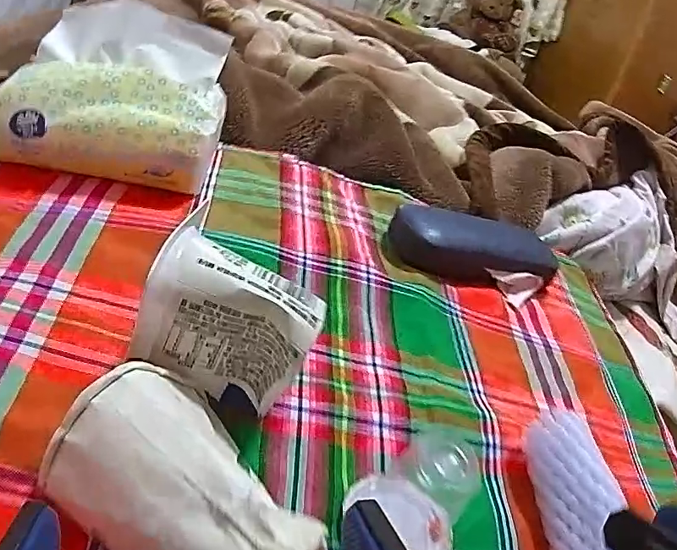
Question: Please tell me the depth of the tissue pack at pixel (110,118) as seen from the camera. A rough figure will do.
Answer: 0.27 m

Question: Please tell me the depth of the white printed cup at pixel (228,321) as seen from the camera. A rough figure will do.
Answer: 0.17 m

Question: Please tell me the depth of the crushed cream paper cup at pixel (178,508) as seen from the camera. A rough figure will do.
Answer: 0.12 m

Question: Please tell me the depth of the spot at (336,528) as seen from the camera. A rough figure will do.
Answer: 0.17 m

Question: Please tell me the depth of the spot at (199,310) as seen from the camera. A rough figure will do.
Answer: 0.16 m

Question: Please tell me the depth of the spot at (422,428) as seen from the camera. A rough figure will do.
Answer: 0.22 m

